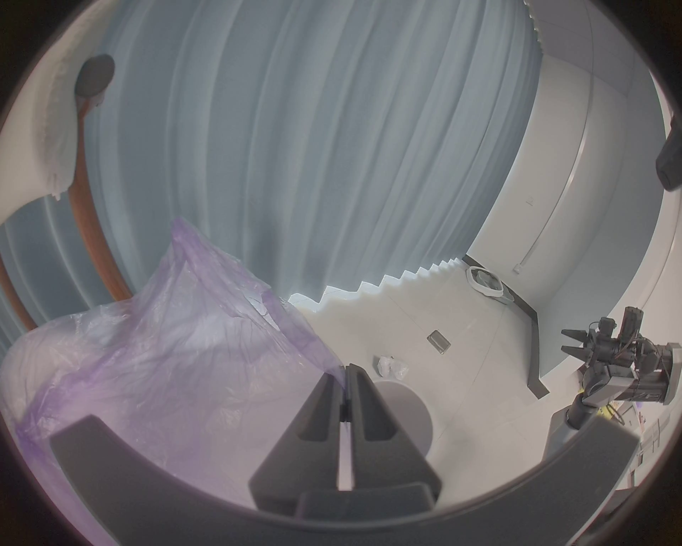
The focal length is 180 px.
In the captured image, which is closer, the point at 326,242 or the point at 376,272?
the point at 326,242

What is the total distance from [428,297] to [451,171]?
2.600 ft

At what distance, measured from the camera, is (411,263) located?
1221mm

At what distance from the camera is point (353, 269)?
0.882 m

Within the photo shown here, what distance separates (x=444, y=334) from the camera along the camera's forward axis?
925mm

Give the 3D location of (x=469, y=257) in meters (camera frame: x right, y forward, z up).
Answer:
(1.540, 1.937, 0.196)

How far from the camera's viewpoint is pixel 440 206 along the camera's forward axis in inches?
38.25

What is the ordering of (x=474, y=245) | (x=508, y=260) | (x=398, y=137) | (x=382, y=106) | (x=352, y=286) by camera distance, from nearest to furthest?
(x=382, y=106) < (x=398, y=137) < (x=352, y=286) < (x=508, y=260) < (x=474, y=245)

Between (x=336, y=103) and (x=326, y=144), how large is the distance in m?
0.127

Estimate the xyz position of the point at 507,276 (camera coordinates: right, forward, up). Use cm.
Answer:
(185.7, 162.8, -2.9)

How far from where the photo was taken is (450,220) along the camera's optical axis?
112.1cm

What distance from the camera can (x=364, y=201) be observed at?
2.262ft

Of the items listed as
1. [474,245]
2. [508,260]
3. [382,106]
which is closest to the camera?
[382,106]

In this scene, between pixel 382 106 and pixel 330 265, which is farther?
pixel 330 265

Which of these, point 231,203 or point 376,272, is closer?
point 231,203

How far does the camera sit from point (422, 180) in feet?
2.367

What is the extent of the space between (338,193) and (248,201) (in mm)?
280

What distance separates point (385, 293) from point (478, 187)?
1052 millimetres

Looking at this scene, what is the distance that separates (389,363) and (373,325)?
22.5 cm

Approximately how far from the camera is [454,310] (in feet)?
3.722

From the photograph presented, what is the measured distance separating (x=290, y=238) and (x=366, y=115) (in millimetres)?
439

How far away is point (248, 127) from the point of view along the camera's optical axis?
33.2 centimetres

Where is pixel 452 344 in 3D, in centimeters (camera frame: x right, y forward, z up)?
(60.8, 87.7, -38.8)
